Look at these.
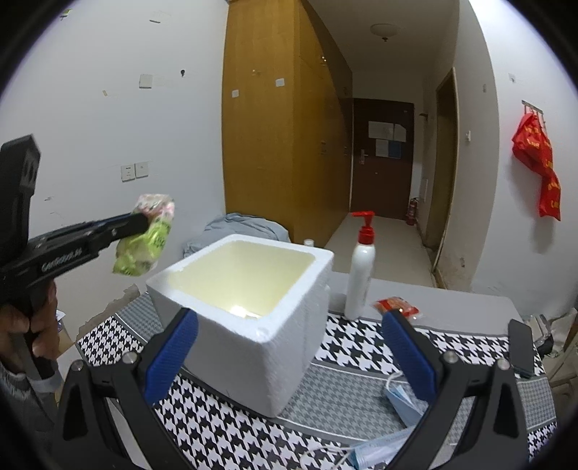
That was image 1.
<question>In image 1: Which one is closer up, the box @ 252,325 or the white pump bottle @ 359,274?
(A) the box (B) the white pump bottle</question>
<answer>A</answer>
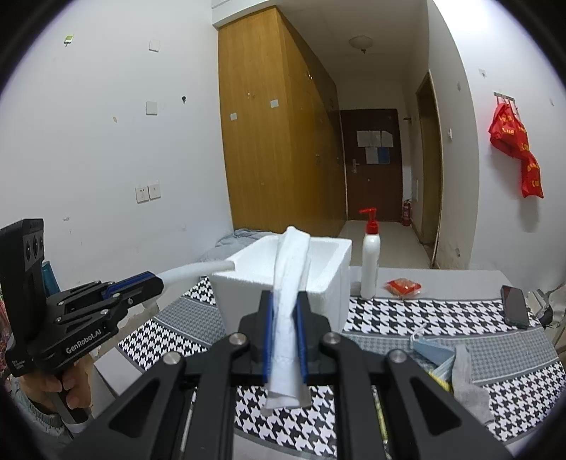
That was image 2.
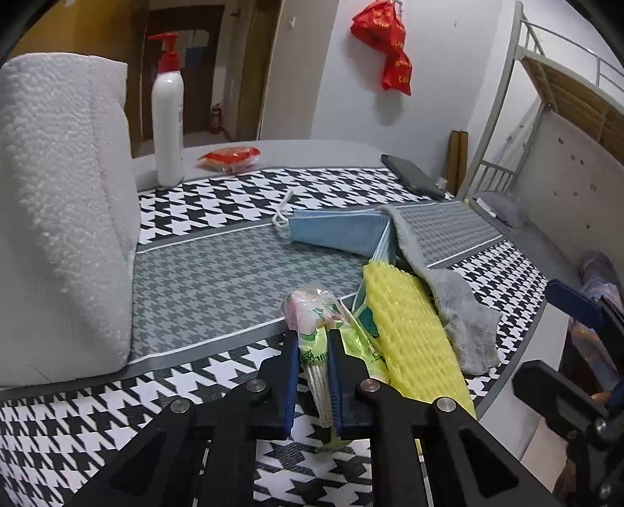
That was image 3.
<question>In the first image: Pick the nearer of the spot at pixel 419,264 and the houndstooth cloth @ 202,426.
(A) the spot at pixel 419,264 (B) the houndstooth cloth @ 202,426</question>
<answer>B</answer>
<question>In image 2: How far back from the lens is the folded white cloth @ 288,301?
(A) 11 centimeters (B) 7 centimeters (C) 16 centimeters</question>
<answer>A</answer>
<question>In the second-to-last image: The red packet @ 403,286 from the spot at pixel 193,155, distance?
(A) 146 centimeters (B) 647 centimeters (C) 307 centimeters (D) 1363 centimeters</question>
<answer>A</answer>
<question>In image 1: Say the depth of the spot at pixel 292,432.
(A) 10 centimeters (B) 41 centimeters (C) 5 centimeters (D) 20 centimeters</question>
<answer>D</answer>
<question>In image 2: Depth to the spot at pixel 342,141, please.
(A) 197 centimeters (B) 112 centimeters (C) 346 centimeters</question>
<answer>C</answer>
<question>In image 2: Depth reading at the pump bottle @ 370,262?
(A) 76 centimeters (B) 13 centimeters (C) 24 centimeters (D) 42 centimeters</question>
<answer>D</answer>
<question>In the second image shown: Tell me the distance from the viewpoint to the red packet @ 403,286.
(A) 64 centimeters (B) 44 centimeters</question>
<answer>B</answer>
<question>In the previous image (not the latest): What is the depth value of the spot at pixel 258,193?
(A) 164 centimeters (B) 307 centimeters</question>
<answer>A</answer>
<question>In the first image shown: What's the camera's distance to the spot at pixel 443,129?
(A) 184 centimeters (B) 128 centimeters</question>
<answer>A</answer>
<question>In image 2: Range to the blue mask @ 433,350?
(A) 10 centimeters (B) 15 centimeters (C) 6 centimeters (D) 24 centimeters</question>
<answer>D</answer>
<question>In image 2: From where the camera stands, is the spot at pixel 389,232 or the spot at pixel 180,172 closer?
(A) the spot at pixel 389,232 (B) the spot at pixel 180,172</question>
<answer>B</answer>
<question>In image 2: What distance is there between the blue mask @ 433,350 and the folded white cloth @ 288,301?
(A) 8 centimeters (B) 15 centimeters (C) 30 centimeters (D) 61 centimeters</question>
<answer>C</answer>
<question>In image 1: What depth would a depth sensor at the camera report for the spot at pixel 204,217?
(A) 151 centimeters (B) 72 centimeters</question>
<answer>A</answer>
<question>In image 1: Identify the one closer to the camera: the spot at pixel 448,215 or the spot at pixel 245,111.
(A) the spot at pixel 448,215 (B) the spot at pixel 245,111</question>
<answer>B</answer>
